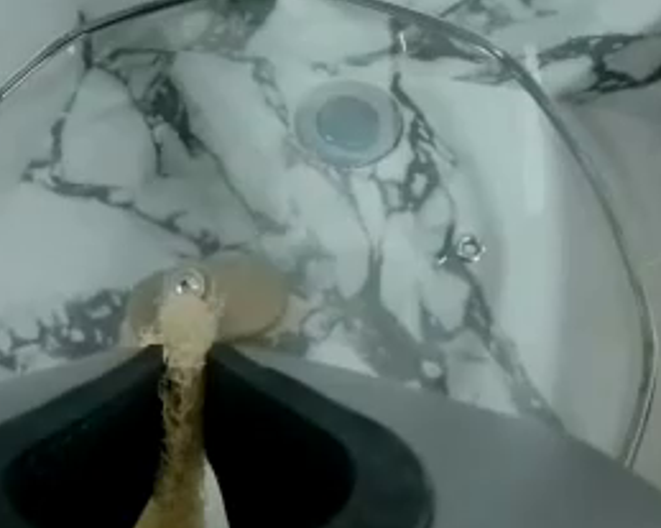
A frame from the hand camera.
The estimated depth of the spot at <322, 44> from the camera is 0.206m.
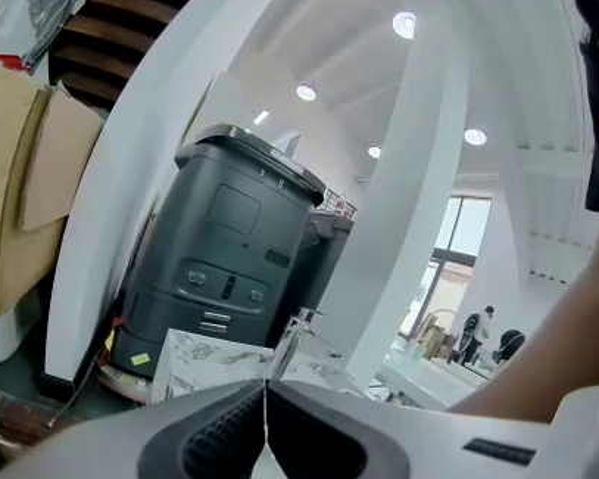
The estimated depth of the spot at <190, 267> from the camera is 0.633m.
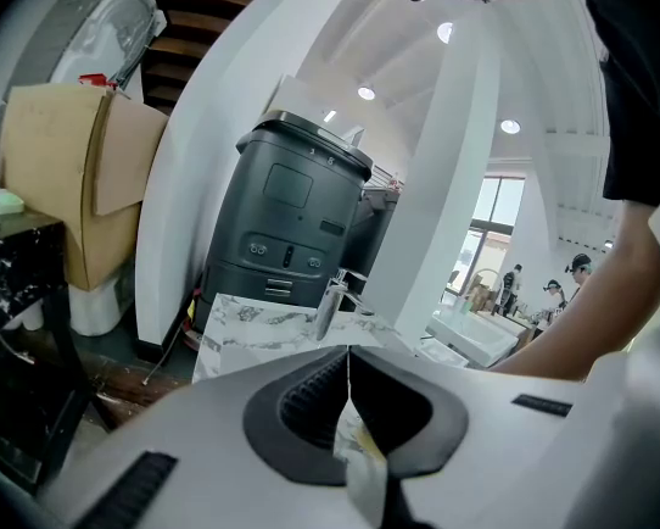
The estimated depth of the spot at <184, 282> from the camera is 0.761m.
